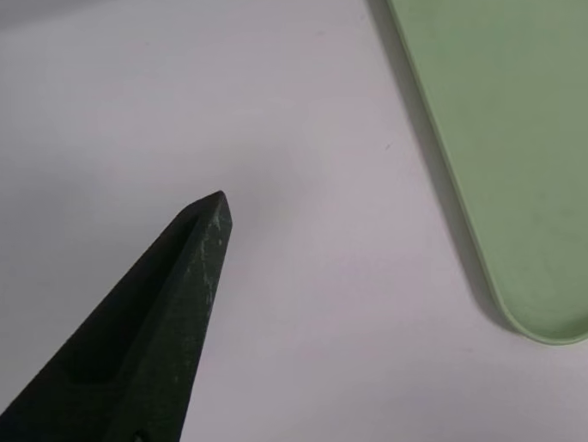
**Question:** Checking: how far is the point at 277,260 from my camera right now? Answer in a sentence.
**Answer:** Along the camera's viewing axis, the point at 277,260 is 10 in out.

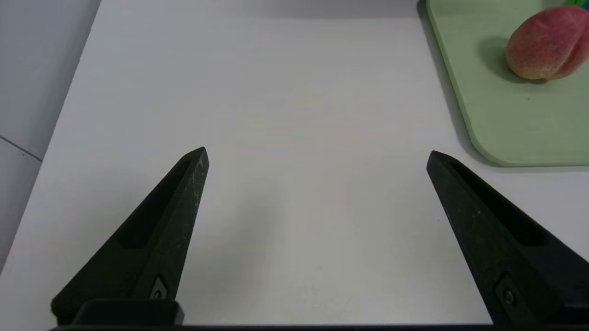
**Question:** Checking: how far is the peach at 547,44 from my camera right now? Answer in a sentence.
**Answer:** Along the camera's viewing axis, the peach at 547,44 is 12 in out.

